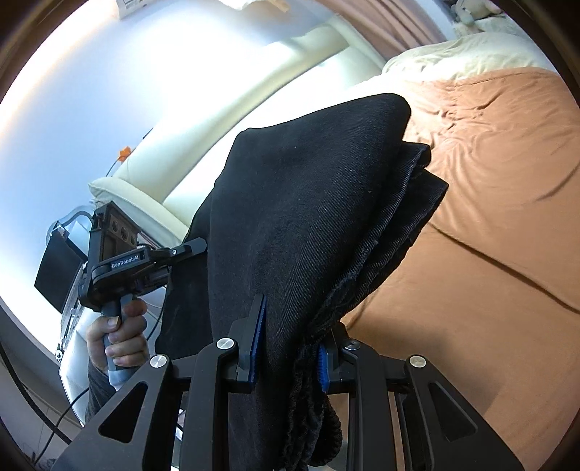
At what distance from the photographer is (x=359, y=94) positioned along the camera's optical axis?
0.538 metres

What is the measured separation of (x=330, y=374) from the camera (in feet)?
0.202

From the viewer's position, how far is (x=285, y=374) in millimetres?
78

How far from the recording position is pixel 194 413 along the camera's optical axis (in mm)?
42

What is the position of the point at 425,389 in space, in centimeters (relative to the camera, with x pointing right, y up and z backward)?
(4.0, -4.4, -4.7)

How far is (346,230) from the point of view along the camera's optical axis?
0.251 ft

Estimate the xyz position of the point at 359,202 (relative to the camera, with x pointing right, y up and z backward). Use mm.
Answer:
(24, 14, -76)

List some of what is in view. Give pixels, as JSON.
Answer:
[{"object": "pants", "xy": [308, 217]}, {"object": "cream headboard", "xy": [254, 109]}]

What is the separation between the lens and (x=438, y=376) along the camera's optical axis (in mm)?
51

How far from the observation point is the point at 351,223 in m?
0.077

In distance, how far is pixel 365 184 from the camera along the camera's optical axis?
2.99 inches
